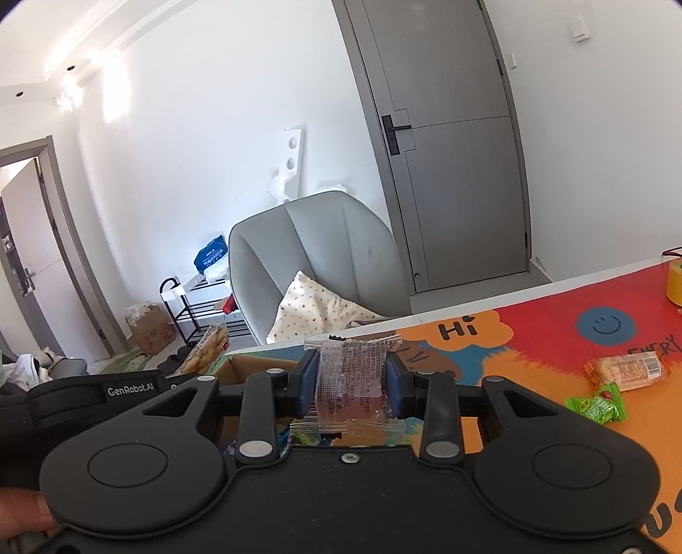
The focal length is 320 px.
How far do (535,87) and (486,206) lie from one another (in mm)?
786

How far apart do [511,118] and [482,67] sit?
33.9 centimetres

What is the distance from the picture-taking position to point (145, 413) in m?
0.064

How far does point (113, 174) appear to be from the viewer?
5.970 ft

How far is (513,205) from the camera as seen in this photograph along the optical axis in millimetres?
1714

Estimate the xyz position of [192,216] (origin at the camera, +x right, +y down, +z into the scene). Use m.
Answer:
(-1.051, -0.435, 1.919)

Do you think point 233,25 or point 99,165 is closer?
point 233,25

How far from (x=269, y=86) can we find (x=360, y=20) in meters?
0.660

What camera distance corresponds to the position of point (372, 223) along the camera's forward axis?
0.871 m

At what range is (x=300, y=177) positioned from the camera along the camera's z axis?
175.0 cm

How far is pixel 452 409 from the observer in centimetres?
7.3

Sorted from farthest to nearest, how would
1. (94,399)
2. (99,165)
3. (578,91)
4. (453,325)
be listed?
(99,165) > (578,91) > (453,325) > (94,399)

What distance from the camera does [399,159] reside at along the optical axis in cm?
167.5

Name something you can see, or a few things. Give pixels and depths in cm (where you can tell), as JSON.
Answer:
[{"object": "red filling", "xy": [351, 379], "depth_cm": 12.2}, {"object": "colourful table mat", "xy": [533, 341], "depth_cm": 35.3}, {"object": "green candy", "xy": [596, 407], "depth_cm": 20.5}, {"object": "yellow tape roll", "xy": [676, 281]}, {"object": "box", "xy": [252, 367]}, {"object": "orange-wrapped biscuit packet", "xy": [627, 371]}]

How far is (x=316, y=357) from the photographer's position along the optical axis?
12.6 cm

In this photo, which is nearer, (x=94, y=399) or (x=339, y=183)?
(x=94, y=399)

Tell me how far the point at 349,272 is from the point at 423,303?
1090 mm

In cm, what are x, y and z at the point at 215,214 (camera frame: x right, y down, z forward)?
(-86.8, -42.9, 190.6)
